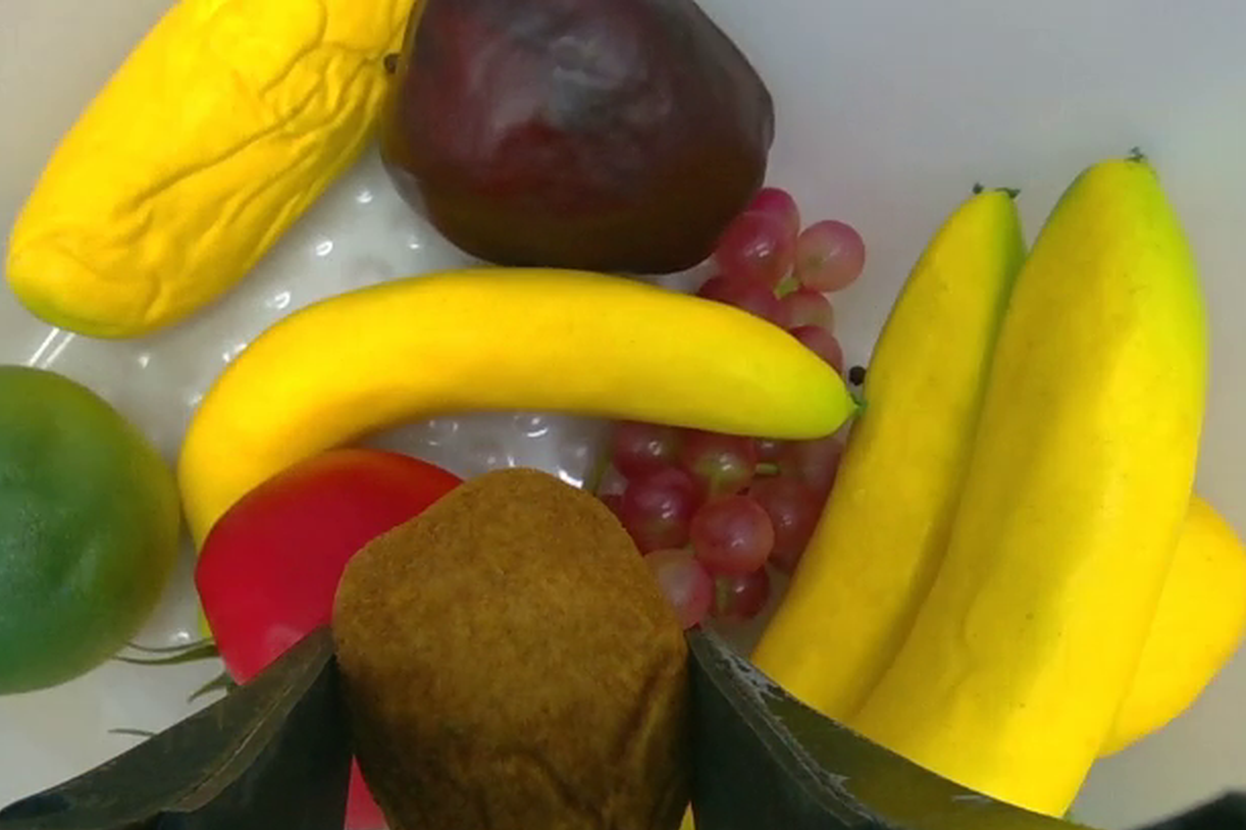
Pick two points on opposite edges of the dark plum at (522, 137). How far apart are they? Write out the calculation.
True size ~ 8.5 cm
Endpoints: (382, 137), (773, 137)
Apparent size = 773 - 382 = 391 px
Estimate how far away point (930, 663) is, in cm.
16.6
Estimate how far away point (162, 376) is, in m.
0.222
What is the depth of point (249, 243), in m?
0.208
